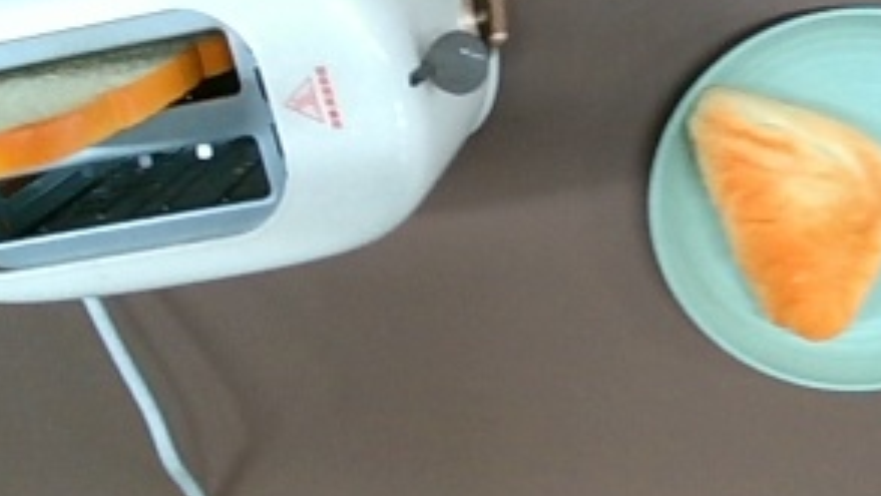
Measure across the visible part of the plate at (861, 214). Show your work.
True size: about 19.8 cm
Edges: (861, 10), (861, 389)
Size in pixels = 389 - 10 = 379 px
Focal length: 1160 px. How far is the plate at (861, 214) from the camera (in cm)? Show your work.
Depth = focal length * true size / size in pixels = 1160 * 19.8 / 379 = 60.6 cm
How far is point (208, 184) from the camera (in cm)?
45.2
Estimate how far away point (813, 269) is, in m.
0.555
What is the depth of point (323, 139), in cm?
42.8
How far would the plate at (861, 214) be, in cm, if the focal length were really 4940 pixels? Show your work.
Depth = focal length * true size / size in pixels = 4940 * 19.8 / 379 = 258.1 cm
